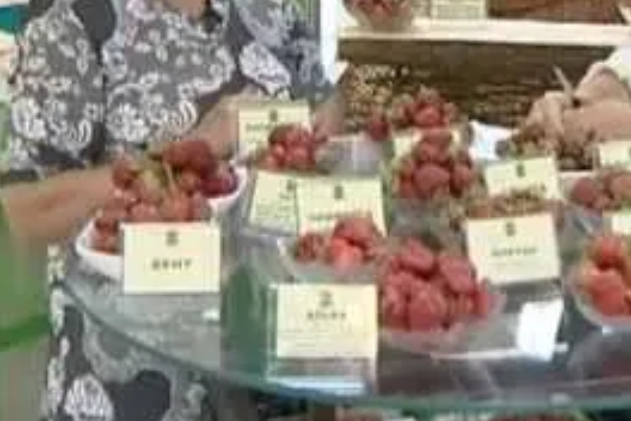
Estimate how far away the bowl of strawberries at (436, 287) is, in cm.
135.0
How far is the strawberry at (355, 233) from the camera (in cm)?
146.3
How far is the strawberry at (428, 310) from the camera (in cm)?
133.0
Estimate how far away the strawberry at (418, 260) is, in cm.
140.3
